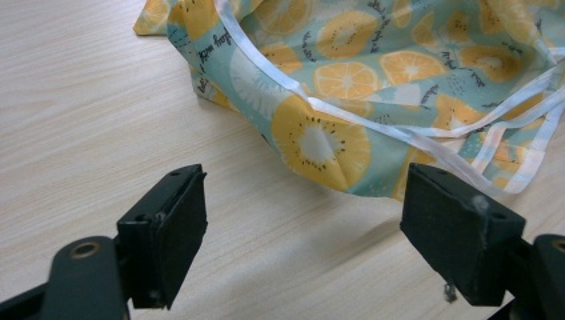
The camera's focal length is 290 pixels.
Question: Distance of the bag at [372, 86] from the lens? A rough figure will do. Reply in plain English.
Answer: I'd estimate 8 inches.

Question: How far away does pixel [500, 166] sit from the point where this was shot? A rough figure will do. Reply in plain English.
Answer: That's 6 inches.

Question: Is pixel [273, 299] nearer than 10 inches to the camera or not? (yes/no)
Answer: yes

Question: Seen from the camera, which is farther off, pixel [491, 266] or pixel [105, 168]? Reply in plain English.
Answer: Probably pixel [105, 168].

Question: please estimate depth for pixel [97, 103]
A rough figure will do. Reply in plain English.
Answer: The depth is 8 inches.

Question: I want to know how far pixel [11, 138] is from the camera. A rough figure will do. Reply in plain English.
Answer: 7 inches or so.

